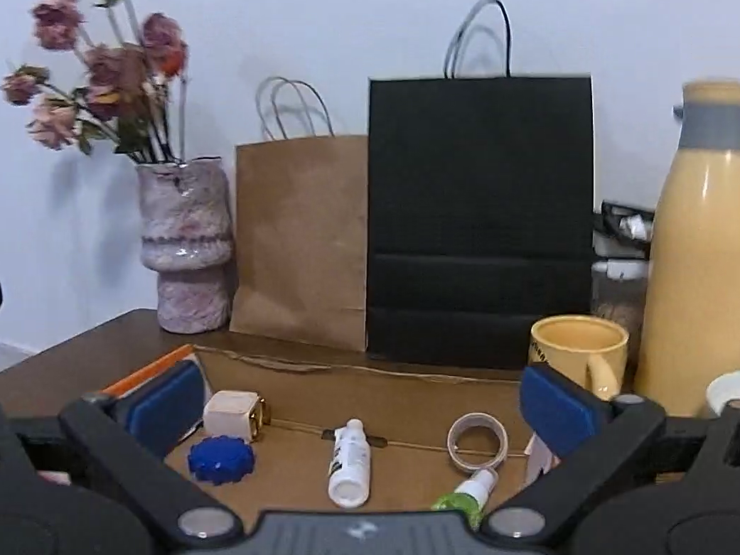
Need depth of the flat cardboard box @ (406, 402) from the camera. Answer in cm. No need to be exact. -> Approximately 42 cm
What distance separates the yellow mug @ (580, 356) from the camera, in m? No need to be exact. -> Approximately 0.42 m
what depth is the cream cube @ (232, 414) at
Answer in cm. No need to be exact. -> Approximately 42 cm
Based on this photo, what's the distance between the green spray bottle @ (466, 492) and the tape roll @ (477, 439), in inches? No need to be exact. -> Approximately 3 in
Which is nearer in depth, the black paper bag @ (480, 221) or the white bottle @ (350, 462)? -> The white bottle
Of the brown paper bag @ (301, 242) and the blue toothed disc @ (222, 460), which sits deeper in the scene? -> The brown paper bag
